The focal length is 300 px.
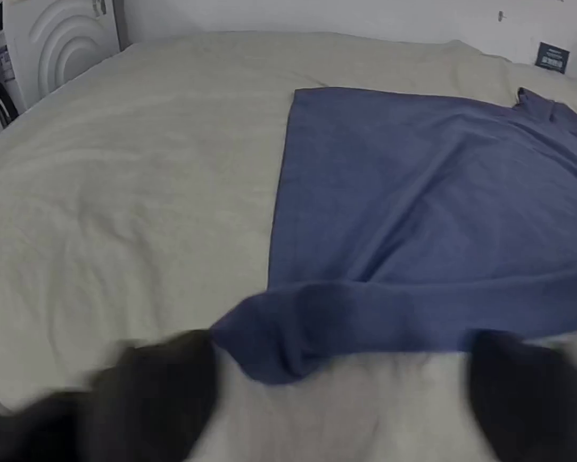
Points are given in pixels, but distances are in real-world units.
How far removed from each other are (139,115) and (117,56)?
1.995 ft

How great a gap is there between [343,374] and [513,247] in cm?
20.0

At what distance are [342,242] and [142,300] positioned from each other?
0.583 ft

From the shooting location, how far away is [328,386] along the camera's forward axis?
0.615 ft

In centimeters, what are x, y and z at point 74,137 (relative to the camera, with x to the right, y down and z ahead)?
(-37.8, -14.5, 43.3)

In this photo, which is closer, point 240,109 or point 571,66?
point 240,109

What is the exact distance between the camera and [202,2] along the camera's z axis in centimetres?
97.7

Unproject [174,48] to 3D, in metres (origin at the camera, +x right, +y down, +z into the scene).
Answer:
(-0.373, -0.542, 0.790)

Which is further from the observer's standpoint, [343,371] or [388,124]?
[388,124]

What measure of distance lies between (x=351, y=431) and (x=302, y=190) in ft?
0.748

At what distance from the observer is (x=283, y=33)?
0.895m

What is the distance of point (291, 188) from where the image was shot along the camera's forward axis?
31.7 cm

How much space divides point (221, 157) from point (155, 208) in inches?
4.14

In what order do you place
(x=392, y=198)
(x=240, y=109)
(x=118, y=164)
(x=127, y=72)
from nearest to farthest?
1. (x=392, y=198)
2. (x=118, y=164)
3. (x=240, y=109)
4. (x=127, y=72)

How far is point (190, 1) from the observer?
977mm

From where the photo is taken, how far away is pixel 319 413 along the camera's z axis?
176mm

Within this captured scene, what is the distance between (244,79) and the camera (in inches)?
21.36

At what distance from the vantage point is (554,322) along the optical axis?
0.179m

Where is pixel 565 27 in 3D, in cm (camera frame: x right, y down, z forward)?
(113.3, -83.2, 68.4)

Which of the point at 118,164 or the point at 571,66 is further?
the point at 571,66

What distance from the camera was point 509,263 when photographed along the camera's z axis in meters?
0.226

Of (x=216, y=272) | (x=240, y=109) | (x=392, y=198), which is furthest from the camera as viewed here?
(x=240, y=109)

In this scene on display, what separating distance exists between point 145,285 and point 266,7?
1147 mm
